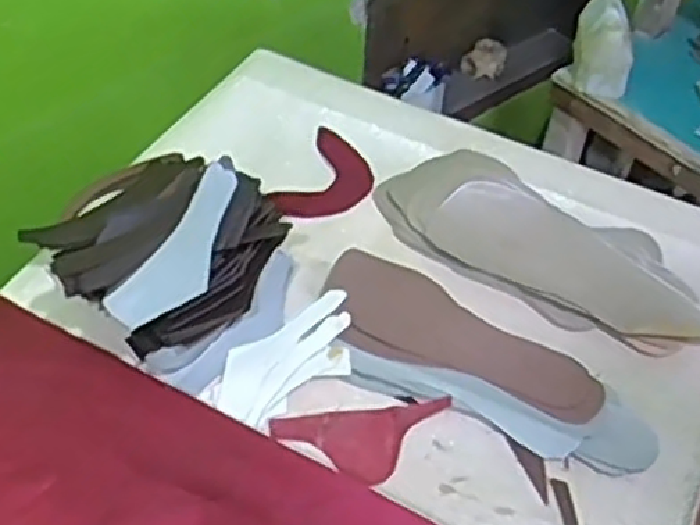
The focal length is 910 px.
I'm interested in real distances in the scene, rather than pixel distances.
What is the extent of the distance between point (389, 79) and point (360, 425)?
1.008 m

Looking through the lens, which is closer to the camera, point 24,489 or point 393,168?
point 24,489

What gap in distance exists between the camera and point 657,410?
29.09 inches

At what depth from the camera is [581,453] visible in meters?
0.703

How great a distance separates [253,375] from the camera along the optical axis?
2.433ft

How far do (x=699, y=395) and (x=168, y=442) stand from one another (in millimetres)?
433

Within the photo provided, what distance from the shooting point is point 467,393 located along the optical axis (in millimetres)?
734

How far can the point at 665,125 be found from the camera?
1.177 meters

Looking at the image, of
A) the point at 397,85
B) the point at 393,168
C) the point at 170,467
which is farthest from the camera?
the point at 397,85

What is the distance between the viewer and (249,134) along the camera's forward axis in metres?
0.950

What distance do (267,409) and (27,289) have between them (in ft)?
0.797

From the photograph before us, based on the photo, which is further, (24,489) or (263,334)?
(263,334)

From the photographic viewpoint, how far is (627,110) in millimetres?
1183

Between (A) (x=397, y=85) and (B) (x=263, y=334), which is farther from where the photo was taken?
(A) (x=397, y=85)

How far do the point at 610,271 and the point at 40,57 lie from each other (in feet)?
2.213

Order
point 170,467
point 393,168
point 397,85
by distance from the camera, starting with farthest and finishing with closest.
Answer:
point 397,85 → point 393,168 → point 170,467

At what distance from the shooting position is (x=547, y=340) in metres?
0.771

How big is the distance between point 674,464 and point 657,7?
0.781 metres

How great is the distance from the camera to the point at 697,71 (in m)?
1.210

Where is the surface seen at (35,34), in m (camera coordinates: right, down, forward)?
(-0.352, -0.257, 1.024)

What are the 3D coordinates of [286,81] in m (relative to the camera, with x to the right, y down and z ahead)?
(-0.069, -0.200, 0.996)

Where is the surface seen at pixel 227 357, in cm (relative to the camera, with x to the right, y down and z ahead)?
(-10.0, 7.8, 75.3)

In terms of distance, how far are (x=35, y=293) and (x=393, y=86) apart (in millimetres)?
962
